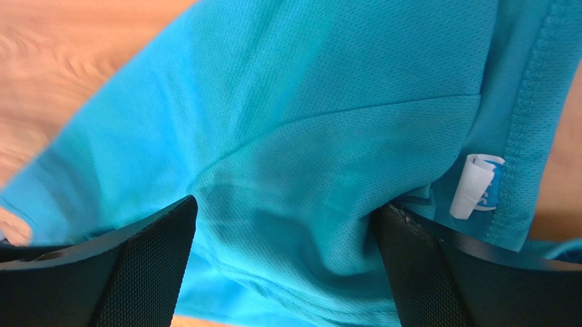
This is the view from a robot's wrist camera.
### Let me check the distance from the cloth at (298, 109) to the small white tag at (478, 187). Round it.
8 centimeters

